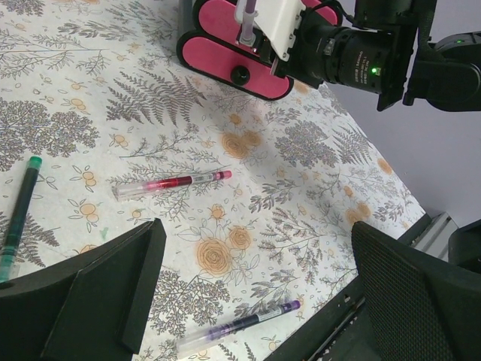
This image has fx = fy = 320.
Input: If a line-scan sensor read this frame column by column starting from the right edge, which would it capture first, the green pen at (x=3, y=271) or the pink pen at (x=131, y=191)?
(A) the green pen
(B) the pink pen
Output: B
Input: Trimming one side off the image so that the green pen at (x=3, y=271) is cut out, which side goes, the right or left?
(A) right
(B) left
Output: B
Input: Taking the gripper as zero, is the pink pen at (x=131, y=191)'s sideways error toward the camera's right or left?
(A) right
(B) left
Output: B
